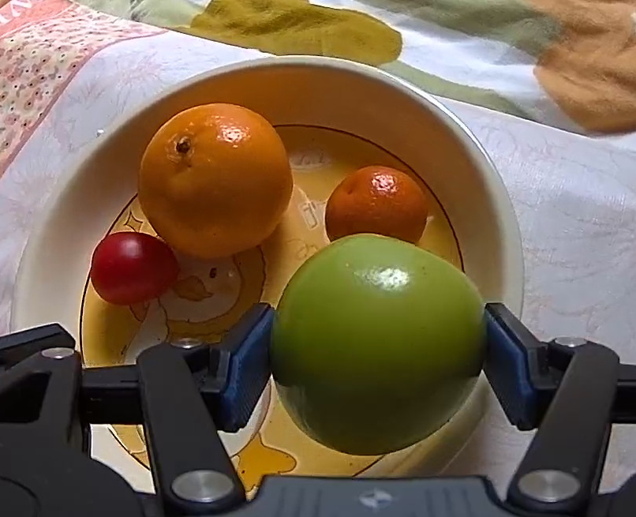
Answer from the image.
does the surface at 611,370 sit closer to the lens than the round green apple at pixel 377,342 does Yep.
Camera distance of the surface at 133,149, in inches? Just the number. 10.4
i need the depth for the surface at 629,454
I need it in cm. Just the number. 17.7
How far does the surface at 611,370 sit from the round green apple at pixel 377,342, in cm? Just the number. 4.6
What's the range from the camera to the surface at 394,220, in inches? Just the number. 8.0
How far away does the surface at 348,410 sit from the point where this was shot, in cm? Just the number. 12.1
